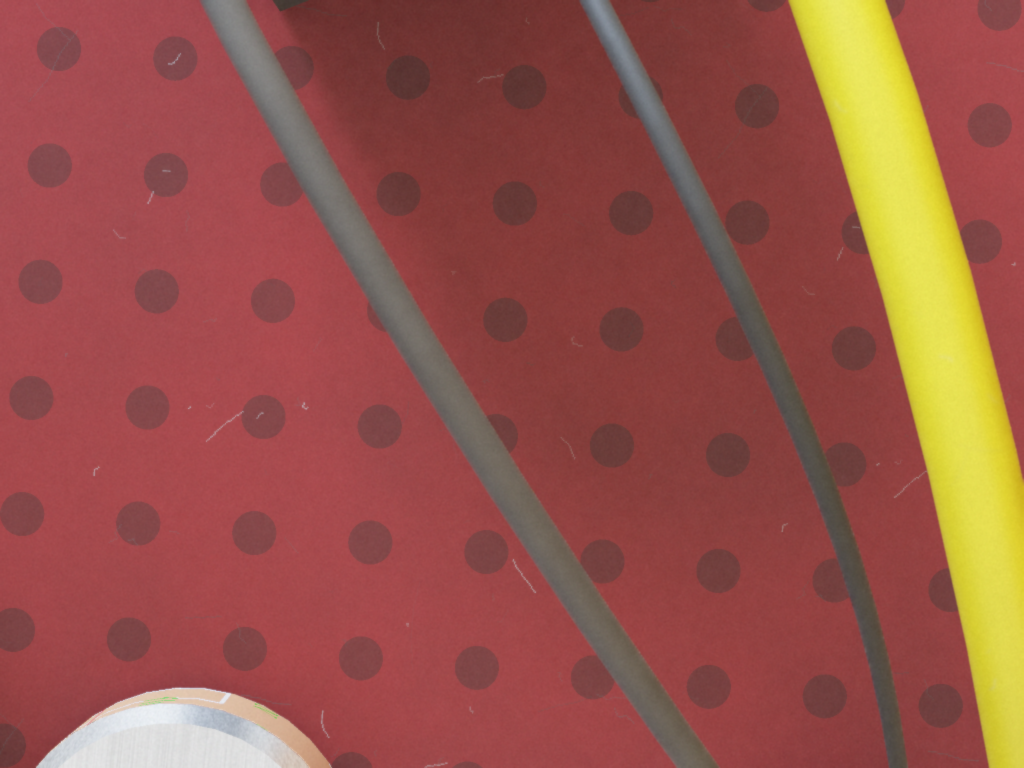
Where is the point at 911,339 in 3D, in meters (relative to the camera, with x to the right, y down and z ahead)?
(0.054, -0.006, 0.323)

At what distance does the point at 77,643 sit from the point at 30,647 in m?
0.012

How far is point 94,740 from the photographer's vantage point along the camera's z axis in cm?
56.6

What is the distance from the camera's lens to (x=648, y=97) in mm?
320

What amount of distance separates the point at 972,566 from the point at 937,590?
27.7 centimetres

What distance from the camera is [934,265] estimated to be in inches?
12.62

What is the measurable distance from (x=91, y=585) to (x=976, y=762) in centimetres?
22.7

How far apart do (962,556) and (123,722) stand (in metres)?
0.290

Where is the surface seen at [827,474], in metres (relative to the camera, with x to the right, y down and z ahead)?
(0.046, 0.013, 0.348)

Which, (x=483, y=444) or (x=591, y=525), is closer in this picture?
(x=483, y=444)

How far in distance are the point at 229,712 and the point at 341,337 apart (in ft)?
0.321

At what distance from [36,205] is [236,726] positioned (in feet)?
0.461

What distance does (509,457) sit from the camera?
0.324 metres

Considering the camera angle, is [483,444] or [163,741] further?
[163,741]

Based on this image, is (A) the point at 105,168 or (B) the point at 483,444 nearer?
(B) the point at 483,444

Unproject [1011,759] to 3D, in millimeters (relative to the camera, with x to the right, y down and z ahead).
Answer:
(70, 53, 336)

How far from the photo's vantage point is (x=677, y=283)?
59.9cm

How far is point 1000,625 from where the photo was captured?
329mm

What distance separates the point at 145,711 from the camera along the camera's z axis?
1.864 feet

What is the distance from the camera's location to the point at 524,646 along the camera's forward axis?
0.600 m

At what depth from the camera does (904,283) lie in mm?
322
